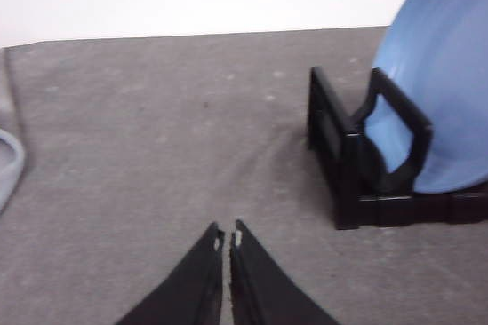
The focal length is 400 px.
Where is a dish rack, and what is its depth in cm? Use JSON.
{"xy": [372, 195], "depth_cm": 29.0}
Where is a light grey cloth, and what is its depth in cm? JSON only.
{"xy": [155, 138], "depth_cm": 42.1}
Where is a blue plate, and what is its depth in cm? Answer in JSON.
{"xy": [439, 49], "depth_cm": 34.1}
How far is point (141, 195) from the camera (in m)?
0.339
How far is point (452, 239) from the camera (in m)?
0.279
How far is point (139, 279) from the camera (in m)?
0.265
